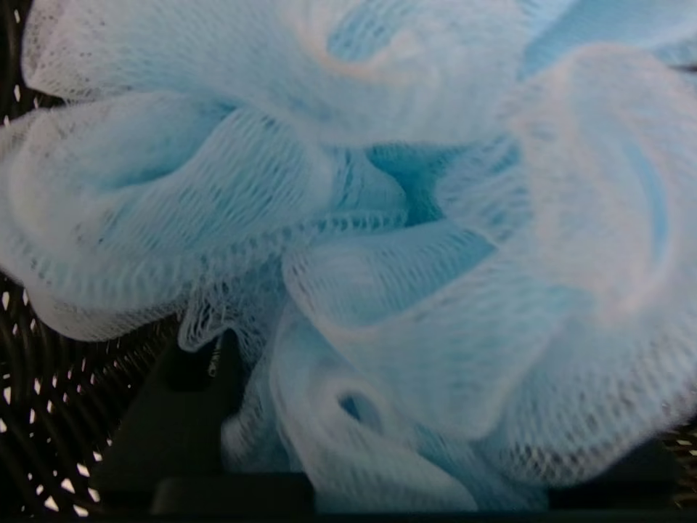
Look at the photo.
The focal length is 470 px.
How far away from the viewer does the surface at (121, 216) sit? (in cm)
Approximately 8.7 centimeters.
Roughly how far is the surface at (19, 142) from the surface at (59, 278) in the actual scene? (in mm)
Best guess: 28 millimeters.
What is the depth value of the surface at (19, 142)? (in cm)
It's roughly 8.7 centimeters from the lens.
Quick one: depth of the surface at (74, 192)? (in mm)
Its depth is about 87 millimeters.
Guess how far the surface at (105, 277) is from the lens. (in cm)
8.5 centimeters.
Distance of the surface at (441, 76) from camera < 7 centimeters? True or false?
false
